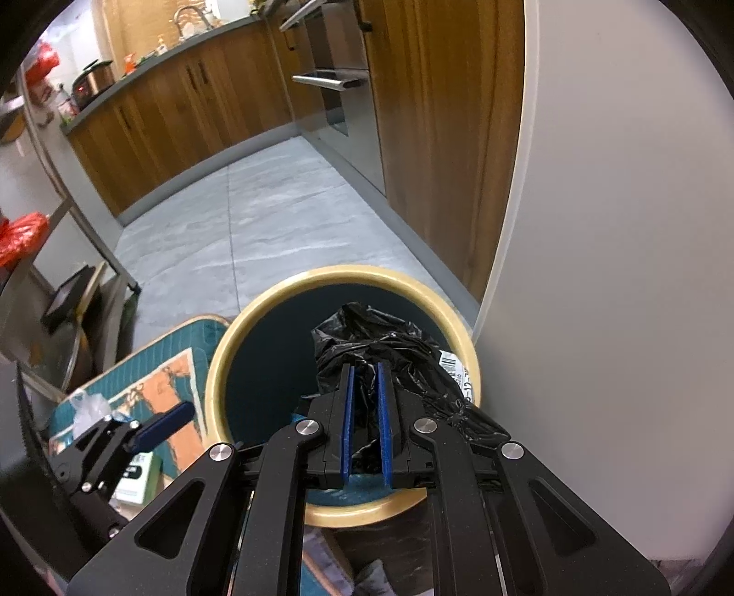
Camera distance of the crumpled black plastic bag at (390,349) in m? 0.150
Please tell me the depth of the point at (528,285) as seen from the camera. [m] 0.164
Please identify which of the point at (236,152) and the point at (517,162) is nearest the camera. point at (517,162)
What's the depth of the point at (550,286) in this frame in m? 0.143
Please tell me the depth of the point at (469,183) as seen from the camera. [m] 0.332
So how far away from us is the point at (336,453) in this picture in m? 0.069
